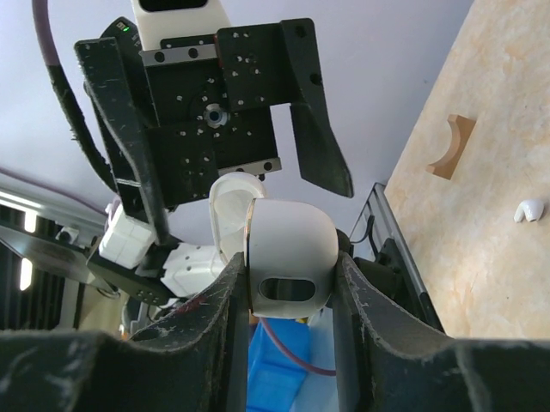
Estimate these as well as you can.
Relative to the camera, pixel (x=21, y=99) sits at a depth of 0.75 m.
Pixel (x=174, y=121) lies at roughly 0.25 m from the camera.
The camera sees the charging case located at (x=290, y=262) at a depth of 0.12 m.
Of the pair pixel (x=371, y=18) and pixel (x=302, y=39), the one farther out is pixel (x=371, y=18).
